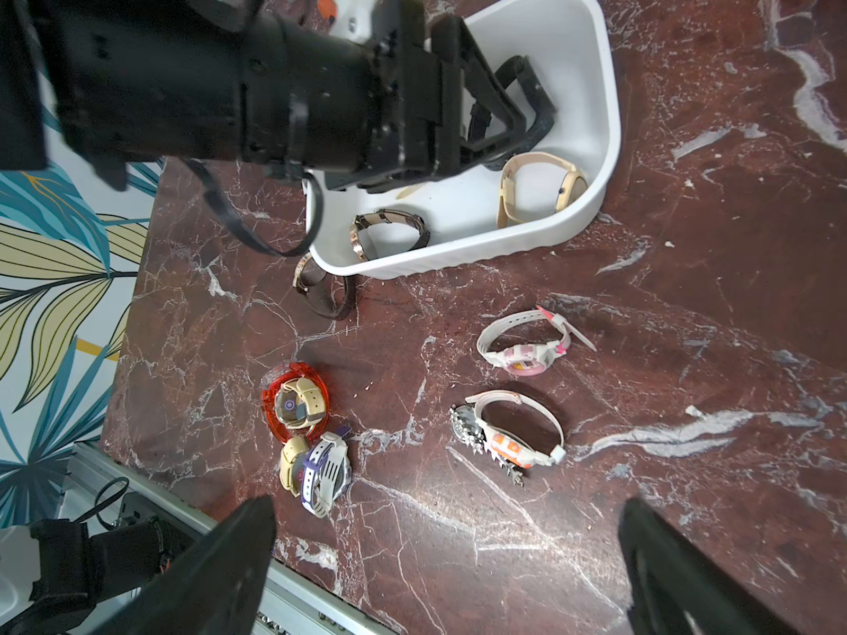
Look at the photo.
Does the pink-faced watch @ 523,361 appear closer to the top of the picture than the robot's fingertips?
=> Yes.
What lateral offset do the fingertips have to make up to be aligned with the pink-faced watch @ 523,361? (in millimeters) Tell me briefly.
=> Something like 58 mm to the right.
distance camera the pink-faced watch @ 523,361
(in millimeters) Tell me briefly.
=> Its depth is about 254 mm.
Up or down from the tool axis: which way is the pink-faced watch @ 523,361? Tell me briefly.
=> Go down.
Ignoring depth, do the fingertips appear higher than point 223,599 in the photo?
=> Yes.
